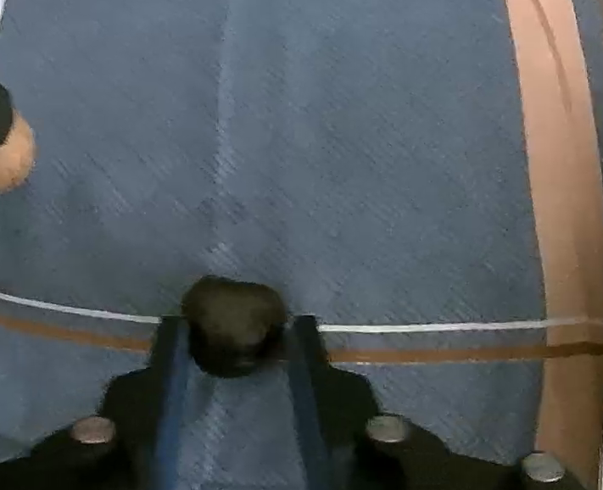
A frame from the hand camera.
the surface at (158,76) depth estimate = 14.8cm.
distance camera to the surface at (155,385) = 9.3cm.
depth at the surface at (446,272) = 13.2cm.
the surface at (158,76) to the surface at (507,167) straight line = 10.6cm.
